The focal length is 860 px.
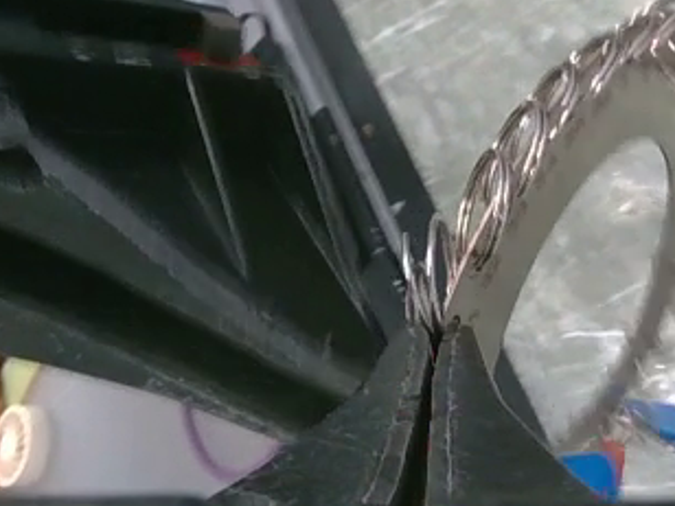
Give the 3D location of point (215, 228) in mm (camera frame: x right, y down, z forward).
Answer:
(-23, -5, 169)

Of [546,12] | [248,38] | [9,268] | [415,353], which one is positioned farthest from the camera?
[248,38]

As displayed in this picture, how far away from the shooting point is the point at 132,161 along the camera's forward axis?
174 mm

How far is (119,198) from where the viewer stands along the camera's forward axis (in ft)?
0.526

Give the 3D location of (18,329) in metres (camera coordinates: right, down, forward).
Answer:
(-0.060, 0.015, 0.176)

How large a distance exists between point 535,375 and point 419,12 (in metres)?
0.234

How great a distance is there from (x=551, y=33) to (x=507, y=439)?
0.380 m

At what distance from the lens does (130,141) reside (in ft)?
0.583

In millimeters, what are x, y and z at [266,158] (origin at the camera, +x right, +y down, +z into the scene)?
(-15, -20, 189)

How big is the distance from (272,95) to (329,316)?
56mm

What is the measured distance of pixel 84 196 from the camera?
0.158m

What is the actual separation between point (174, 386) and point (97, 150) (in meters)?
0.048

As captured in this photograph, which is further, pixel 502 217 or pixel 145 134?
pixel 145 134

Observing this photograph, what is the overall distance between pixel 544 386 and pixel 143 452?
1.057 feet

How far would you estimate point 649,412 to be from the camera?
35.3 cm

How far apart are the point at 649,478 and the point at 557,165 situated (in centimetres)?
24.3

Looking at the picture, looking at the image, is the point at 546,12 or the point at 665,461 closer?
the point at 665,461

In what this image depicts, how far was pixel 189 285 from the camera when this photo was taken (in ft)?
0.532

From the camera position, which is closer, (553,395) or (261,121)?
(261,121)

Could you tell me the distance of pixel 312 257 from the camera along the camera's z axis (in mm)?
175

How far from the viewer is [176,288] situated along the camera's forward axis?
0.545 feet

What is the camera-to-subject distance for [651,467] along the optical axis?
1.151ft

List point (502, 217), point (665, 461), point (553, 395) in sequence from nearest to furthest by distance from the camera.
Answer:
point (502, 217) → point (665, 461) → point (553, 395)
